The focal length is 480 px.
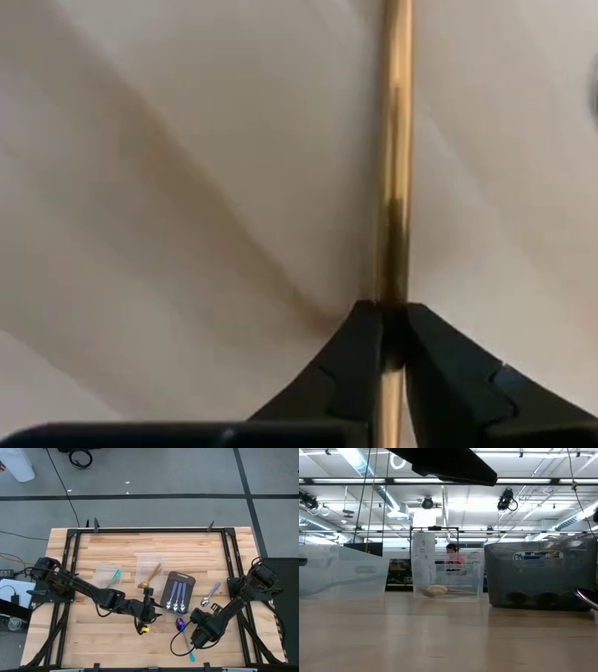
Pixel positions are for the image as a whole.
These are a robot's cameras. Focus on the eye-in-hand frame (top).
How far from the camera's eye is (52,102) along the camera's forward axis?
0.090 m

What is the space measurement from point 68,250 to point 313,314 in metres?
0.050

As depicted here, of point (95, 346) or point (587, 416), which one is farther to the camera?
point (95, 346)

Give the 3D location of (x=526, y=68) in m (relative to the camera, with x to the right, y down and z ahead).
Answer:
(0.049, -0.034, 0.100)

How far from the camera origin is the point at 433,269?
10.8 cm

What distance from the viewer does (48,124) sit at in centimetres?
9.0

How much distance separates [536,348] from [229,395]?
7.7cm

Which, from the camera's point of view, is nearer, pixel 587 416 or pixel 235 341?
pixel 587 416

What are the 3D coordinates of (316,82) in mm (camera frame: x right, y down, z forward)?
(4, -28, 95)

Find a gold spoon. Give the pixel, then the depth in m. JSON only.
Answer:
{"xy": [396, 147], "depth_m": 0.099}

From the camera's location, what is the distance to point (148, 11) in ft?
0.290

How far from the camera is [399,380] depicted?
0.363ft

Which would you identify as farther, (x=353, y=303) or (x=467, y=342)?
(x=353, y=303)

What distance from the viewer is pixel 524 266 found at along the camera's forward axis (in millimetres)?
111

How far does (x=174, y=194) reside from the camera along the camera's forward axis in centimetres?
9.6

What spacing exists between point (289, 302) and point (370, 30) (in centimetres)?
5.8

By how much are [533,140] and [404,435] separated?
3.06 inches

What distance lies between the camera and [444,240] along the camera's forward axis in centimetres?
10.6
